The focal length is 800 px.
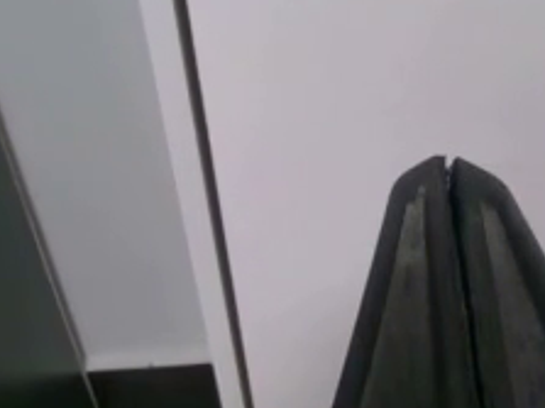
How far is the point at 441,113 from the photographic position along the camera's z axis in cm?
22.6

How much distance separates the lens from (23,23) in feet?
1.522

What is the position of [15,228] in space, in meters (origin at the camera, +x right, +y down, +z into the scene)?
(-0.155, 0.016, 0.517)

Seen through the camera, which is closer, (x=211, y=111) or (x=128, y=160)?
(x=211, y=111)

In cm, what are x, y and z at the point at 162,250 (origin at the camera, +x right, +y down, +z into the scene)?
(-7.3, 3.3, 56.6)

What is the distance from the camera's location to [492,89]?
0.725 feet

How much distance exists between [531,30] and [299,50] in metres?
0.063

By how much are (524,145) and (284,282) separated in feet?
0.296

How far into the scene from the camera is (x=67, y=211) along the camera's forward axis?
545 mm

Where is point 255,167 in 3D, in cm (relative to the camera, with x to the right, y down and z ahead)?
(-0.4, -1.1, 24.0)

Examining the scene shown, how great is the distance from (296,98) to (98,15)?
26.7 centimetres

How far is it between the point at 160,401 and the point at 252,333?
1.300 feet

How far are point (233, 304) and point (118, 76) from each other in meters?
0.244

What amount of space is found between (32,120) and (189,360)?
228 mm

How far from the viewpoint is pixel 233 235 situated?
0.255 metres

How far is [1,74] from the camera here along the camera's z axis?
48.4cm

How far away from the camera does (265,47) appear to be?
0.216 m

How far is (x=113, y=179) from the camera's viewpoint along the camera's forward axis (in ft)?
1.734

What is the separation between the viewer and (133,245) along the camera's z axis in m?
0.563
